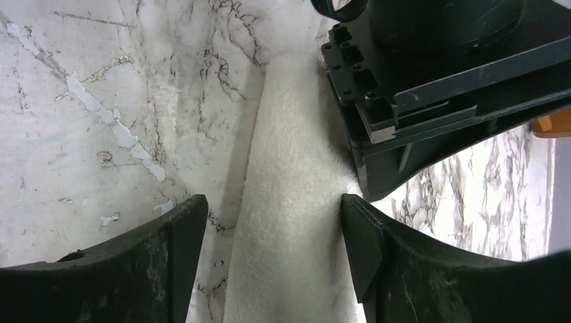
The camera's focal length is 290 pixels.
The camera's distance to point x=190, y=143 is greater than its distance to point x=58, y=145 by 3.0 centimetres.
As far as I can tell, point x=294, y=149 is 15.8 centimetres from the camera.
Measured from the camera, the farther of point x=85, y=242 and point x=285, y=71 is point x=285, y=71.
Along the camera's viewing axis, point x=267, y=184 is 15.6 centimetres out.
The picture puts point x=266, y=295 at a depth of 14.5 centimetres.
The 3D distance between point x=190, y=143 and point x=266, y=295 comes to 8.9 centimetres.
